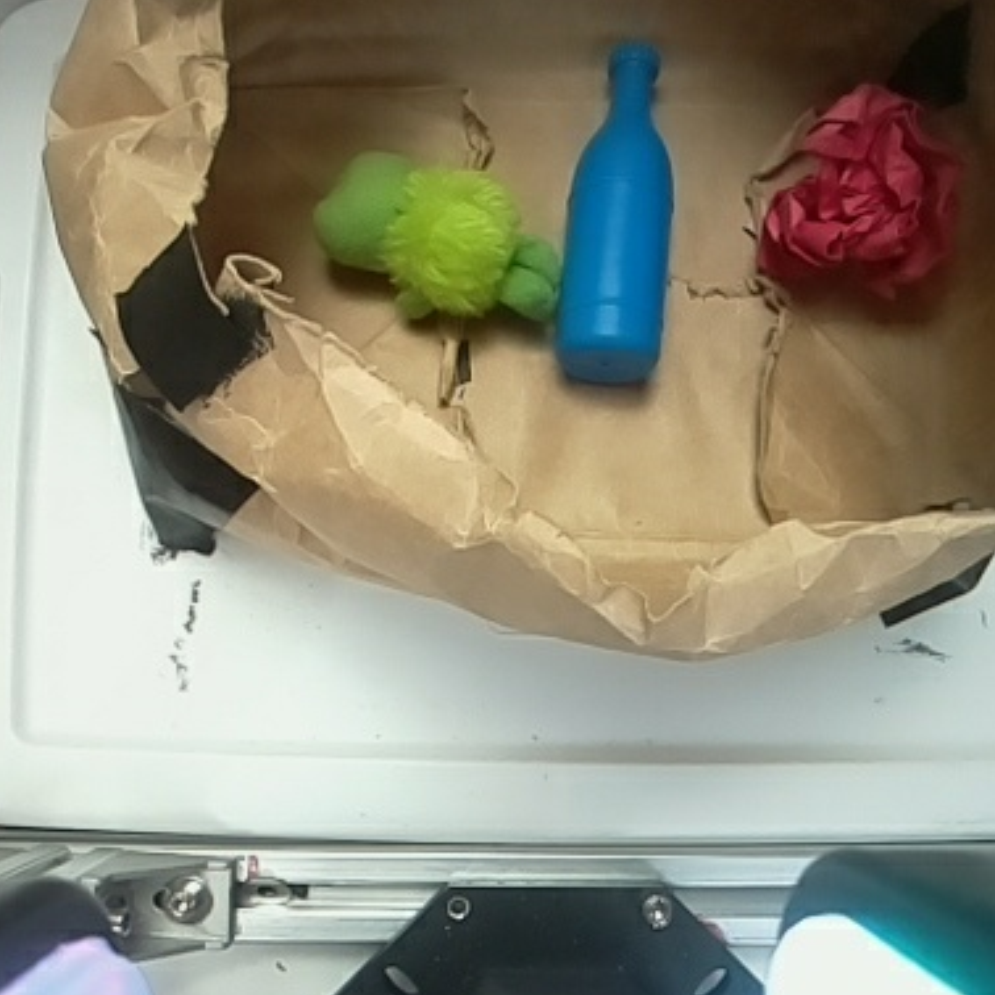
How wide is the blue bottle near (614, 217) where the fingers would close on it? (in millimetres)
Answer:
33 millimetres
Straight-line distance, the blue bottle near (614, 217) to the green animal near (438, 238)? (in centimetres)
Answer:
5.8 centimetres
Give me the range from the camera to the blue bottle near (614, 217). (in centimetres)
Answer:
26.1 centimetres
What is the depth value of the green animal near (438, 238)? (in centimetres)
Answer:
24.5 centimetres
